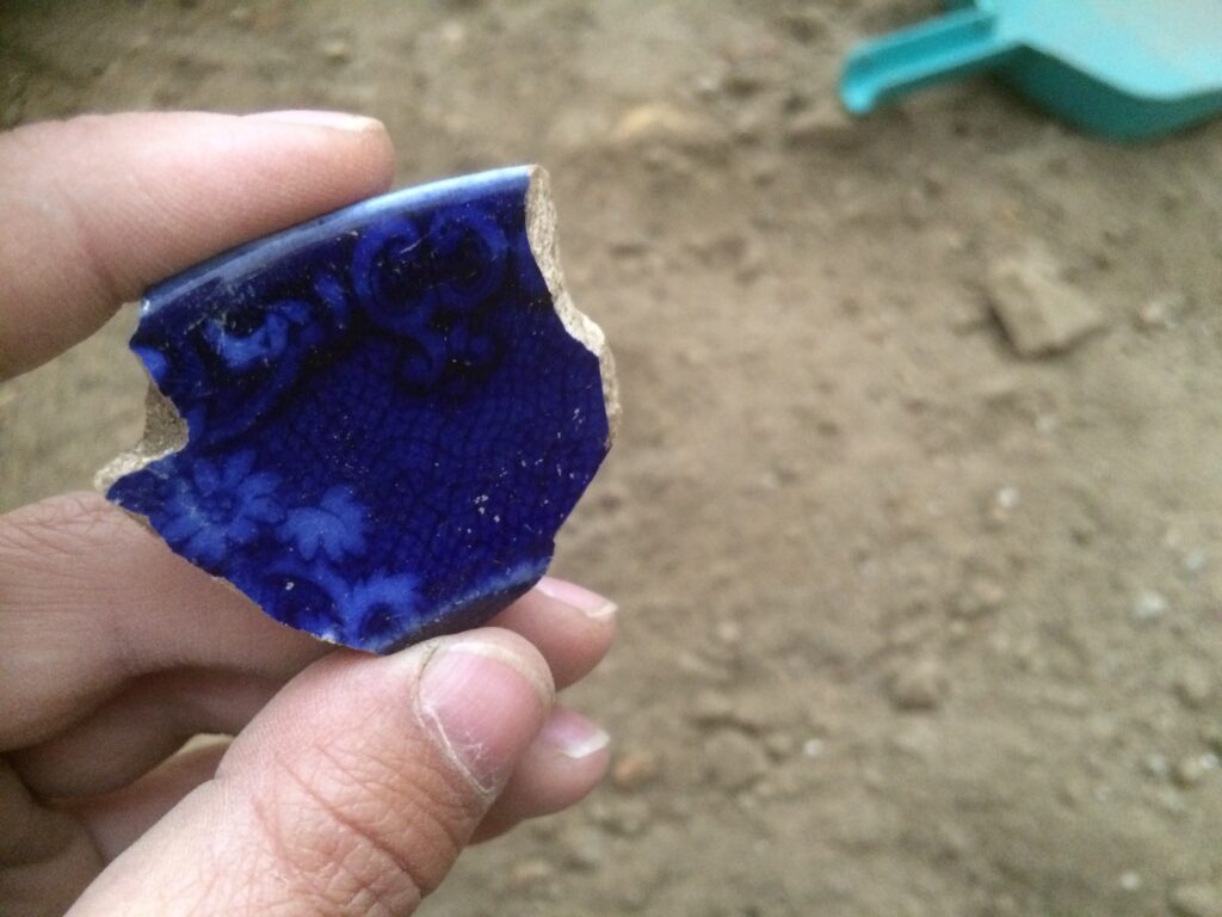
By my estimate, the small pebble located at (1040,305) is 28.3 inches from the camera.
The spot at (1040,385) lies at a distance from the small pebble located at (1040,305) of about 1.3 inches.
Along the camera's viewing axis, the spot at (779,103) is 30.1 inches out.
By my estimate, the spot at (1085,511) is 27.2 inches from the camera.
For the spot at (76,595) versus the spot at (1040,385), the deeper object is the spot at (1040,385).
From the spot at (779,103) to the spot at (1085,511) it is 8.8 inches.
